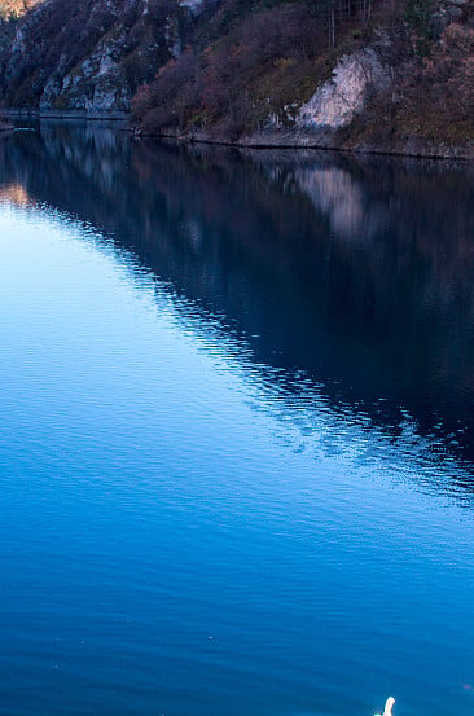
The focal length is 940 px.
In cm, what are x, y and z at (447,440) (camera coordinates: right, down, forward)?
(587, 232, 2628)

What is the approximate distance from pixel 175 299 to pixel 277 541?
24.8m

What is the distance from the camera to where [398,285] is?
45.6 metres

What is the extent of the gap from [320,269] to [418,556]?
29.9 meters

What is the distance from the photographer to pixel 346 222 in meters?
62.4

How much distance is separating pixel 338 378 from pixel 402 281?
52.7ft

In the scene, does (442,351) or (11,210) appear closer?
(442,351)

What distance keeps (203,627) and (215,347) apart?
1954 centimetres

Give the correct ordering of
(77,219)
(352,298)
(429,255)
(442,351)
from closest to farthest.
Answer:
(442,351)
(352,298)
(429,255)
(77,219)

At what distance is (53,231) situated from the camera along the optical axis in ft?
212

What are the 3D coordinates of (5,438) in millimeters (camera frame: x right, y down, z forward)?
(-6436, 2234, 26004)

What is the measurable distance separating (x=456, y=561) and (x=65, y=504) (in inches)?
354

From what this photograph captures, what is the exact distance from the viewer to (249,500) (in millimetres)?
22398

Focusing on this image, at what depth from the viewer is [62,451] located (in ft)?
82.2

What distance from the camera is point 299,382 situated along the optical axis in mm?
31392

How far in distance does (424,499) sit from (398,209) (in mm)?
47457

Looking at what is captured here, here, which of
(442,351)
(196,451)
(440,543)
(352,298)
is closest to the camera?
(440,543)

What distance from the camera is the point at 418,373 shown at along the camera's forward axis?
106 feet

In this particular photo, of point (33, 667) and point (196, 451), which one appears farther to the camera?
point (196, 451)

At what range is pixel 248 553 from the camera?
19.8 metres

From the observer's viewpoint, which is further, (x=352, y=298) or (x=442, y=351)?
(x=352, y=298)

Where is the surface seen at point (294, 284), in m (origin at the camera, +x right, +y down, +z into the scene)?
(2.77, -3.55, 45.41)

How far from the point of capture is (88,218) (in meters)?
69.1
